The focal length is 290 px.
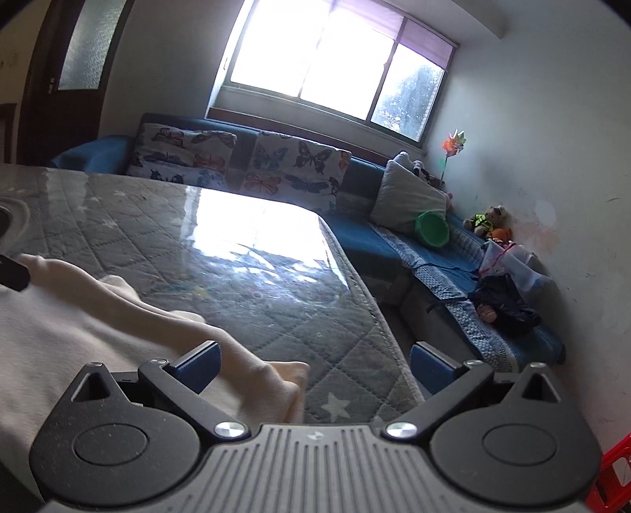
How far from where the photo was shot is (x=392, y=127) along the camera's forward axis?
8.651 ft

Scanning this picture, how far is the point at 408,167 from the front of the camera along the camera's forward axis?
6.715 feet

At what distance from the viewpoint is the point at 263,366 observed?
17.6 cm

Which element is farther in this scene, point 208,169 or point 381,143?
point 381,143

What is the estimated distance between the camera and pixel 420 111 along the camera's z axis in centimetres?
258.9

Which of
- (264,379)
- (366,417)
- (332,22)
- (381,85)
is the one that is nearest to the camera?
(264,379)

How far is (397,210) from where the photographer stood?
1907mm

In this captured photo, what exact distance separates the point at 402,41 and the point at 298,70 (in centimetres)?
110.0

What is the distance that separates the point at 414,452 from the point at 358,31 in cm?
306.6

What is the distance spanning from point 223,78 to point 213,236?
221.3 cm

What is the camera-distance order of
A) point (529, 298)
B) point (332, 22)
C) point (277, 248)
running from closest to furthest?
1. point (277, 248)
2. point (529, 298)
3. point (332, 22)

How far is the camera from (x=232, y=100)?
2.08 m

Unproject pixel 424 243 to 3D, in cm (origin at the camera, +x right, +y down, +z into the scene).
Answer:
(71.2, -19.3, 182.2)

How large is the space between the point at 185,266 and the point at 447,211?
2.33 m

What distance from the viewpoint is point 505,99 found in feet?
5.53

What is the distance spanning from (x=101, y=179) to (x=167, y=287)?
1.214 feet

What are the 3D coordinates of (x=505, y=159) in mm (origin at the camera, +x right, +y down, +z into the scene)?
(1436, -860, 1758)

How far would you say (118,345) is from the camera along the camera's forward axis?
153mm

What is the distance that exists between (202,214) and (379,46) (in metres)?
2.83

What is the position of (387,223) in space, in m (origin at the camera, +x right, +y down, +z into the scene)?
(0.482, -0.336, 1.927)

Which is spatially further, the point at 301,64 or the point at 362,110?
the point at 362,110

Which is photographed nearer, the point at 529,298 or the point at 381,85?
the point at 529,298

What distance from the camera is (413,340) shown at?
1.44 metres
